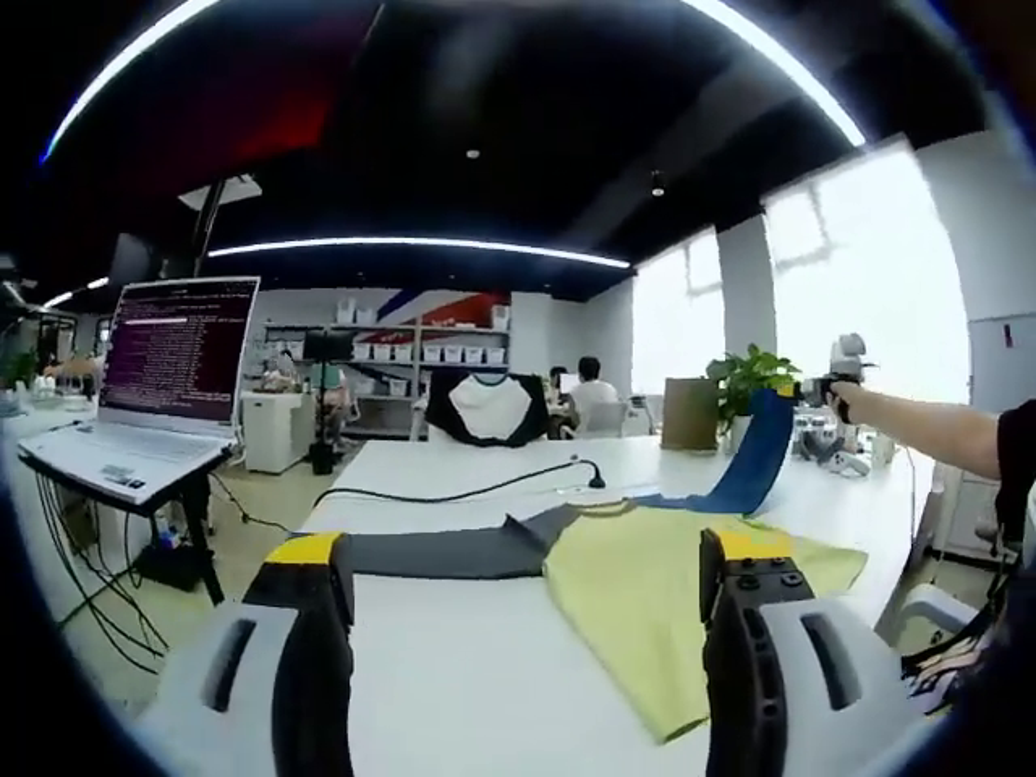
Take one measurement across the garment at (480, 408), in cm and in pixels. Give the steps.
True size: about 46.3 cm
Endpoints: (428, 404), (548, 414)
Size in the image = sqrt((548 - 428)^2 + (414 - 404)^2) = 120 px
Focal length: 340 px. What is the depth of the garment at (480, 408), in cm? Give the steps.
Depth = focal length * true size / size in the image = 340 * 46.3 / 120 = 131.2 cm
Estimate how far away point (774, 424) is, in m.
0.513
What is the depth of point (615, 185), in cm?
268.3
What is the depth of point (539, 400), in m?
1.365
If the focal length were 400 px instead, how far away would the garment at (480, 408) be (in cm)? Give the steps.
Depth = focal length * true size / size in the image = 400 * 46.3 / 120 = 154.3 cm
